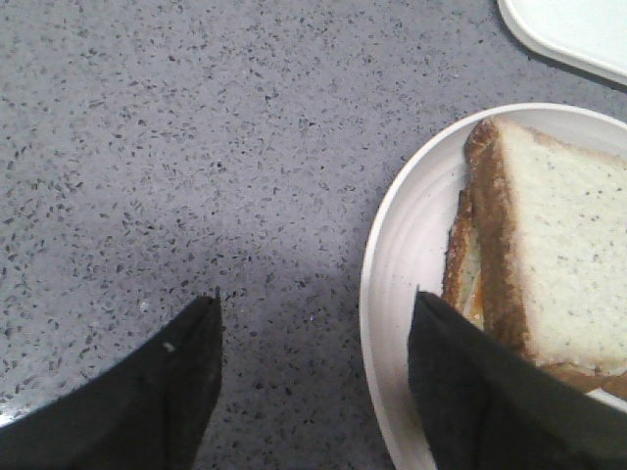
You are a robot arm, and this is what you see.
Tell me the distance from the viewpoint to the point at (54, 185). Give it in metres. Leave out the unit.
0.181
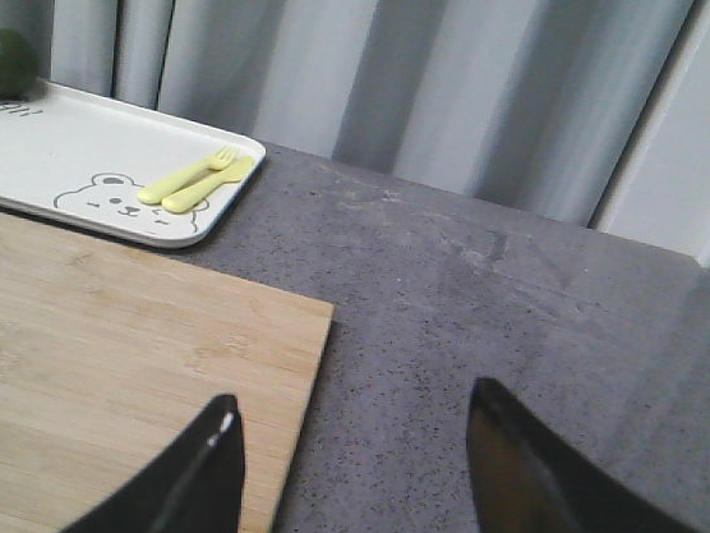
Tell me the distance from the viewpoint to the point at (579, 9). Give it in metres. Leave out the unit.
0.674
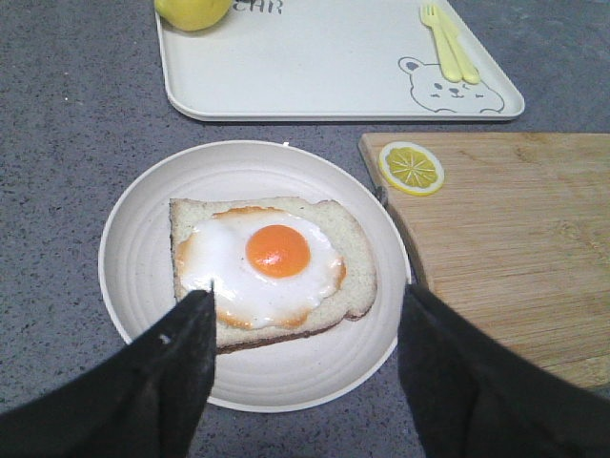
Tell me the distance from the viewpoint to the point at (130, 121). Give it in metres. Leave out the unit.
0.379
